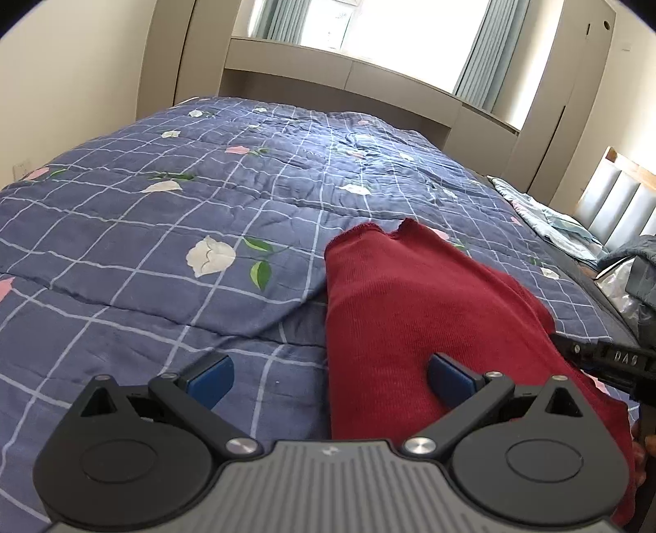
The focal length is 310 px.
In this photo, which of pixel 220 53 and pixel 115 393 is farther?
pixel 220 53

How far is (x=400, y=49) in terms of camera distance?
5.640 ft

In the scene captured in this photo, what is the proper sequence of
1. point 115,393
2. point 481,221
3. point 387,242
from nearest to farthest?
point 115,393
point 387,242
point 481,221

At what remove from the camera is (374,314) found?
166 mm

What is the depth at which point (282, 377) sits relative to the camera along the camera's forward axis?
17.9 cm

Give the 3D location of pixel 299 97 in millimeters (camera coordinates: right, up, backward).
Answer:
(-206, 1145, -1618)

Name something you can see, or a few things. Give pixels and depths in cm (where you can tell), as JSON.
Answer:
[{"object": "blue checked floral quilt", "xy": [164, 213], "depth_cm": 27.3}, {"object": "padded headboard", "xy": [615, 205]}, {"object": "window bench", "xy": [336, 78]}, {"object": "dark red knit garment", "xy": [414, 304], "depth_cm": 16.7}]

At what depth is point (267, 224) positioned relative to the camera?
1.013 ft

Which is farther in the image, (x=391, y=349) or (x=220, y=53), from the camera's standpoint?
(x=220, y=53)

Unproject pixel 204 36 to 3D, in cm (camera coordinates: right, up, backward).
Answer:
(-71.7, 138.3, -116.4)

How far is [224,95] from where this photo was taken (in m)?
1.480

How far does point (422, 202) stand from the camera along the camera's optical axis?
472 mm

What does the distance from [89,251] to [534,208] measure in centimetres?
129.9

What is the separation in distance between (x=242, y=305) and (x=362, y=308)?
9.3 cm

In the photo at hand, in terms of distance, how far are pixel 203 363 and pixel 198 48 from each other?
1881 mm

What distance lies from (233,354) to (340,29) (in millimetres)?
2406

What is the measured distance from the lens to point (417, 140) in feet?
3.521

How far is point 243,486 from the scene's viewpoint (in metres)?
0.046
